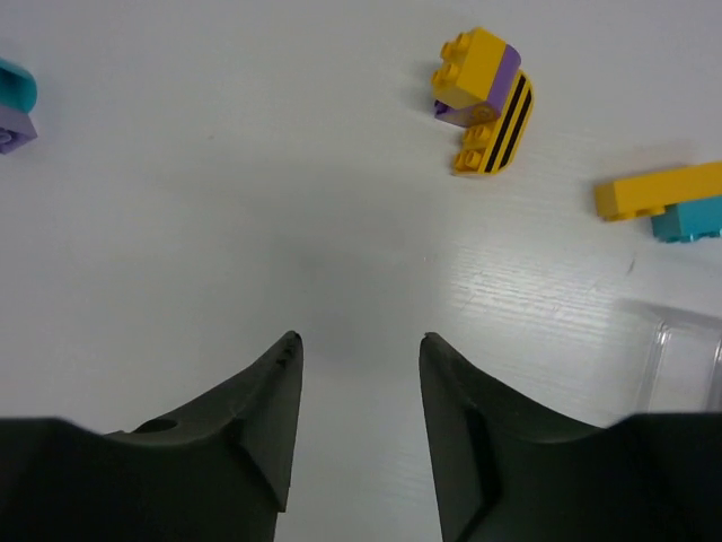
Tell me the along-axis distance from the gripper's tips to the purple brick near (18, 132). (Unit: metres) roughly 0.202 metres
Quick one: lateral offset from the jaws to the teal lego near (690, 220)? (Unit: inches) right: 7.3 inches
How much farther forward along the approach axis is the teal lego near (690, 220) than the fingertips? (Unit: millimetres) roughly 104 millimetres
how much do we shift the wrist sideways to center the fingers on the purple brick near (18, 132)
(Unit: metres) left: 0.243 metres
